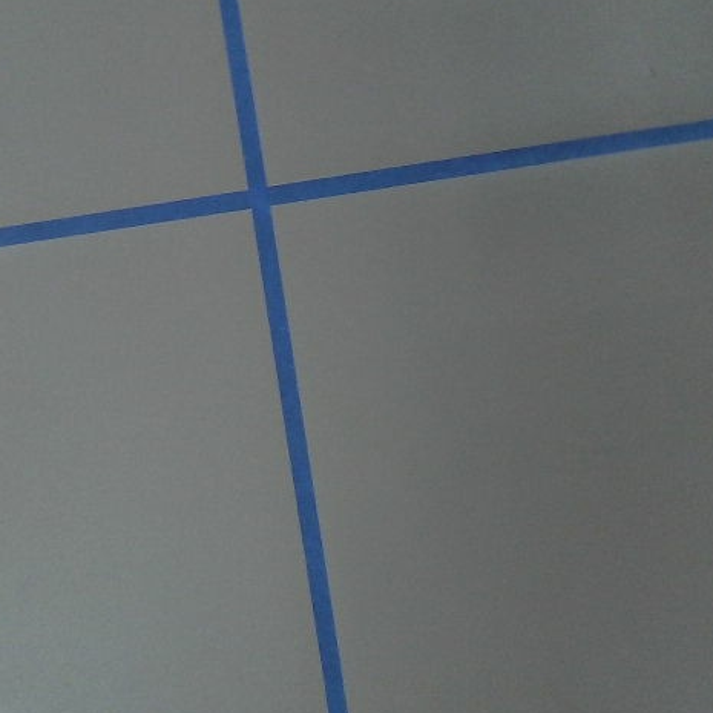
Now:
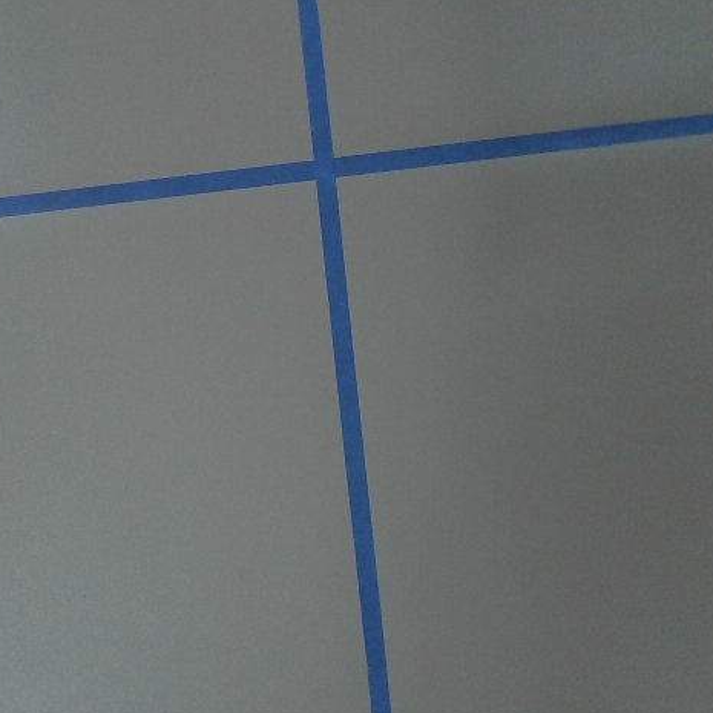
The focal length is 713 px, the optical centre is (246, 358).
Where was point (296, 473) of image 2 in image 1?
[244, 494]
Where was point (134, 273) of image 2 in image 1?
[78, 306]
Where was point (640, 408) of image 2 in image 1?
[574, 419]
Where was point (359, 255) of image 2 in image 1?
[296, 280]
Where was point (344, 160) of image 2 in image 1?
[277, 188]
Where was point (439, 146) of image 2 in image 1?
[369, 172]
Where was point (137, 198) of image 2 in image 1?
[78, 233]
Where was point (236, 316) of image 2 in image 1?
[180, 344]
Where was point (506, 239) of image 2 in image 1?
[438, 260]
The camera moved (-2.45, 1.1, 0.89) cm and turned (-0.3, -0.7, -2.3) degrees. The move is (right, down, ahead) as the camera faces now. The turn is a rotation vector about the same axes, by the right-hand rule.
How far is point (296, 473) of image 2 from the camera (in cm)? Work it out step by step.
In image 1: (244, 494)
Lens distortion: small
With the camera's turn undone = (244, 494) rotated by (0.3, 0.7, 2.3) degrees = (247, 490)
Parallax in x = 247 - 296 = -49 px
Pixels from centre = 247 - 246 = 1 px
Depth = (focal length * move right - pixels from centre * move ahead) / parallax = (713 * (-2.45) - 1 * 0.89) / (-49) = (-1746.85 - 0.89) / (-49) = -1747.74 / (-49) = 35.7 cm
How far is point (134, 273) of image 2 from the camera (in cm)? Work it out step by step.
In image 1: (78, 306)
Lens distortion: small
With the camera's turn undone = (78, 306) rotated by (0.3, 0.7, 2.3) degrees = (89, 296)
Parallax in x = 89 - 134 = -45 px
Pixels from centre = 89 - 246 = -157 px
Depth = (focal length * move right - pixels from centre * move ahead) / parallax = (713 * (-2.45) - (-157) * 0.89) / (-45) = (-1746.85 - (-139.73)) / (-45) = -1607.12 / (-45) = 35.7 cm
